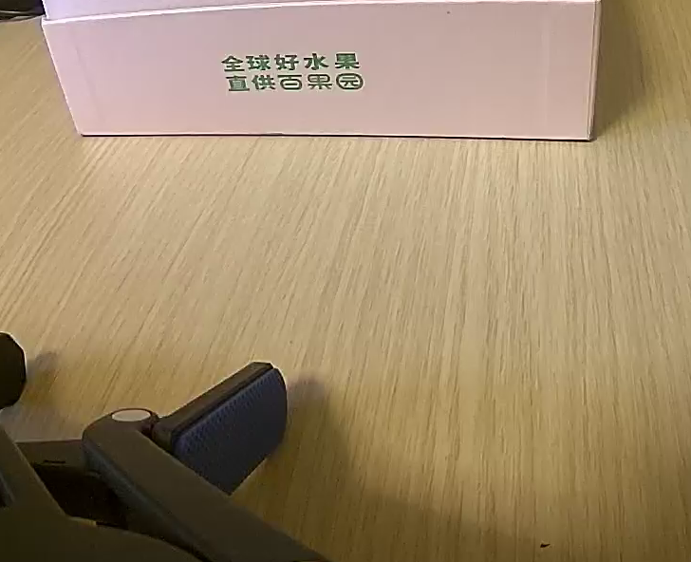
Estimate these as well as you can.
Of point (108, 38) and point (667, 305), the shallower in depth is point (667, 305).
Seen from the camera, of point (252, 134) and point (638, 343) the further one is point (252, 134).
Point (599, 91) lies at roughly 0.243 meters from the camera.
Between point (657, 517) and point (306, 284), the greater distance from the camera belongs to point (306, 284).
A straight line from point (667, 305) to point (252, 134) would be 0.154 meters long.
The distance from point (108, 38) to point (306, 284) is 0.123 meters.
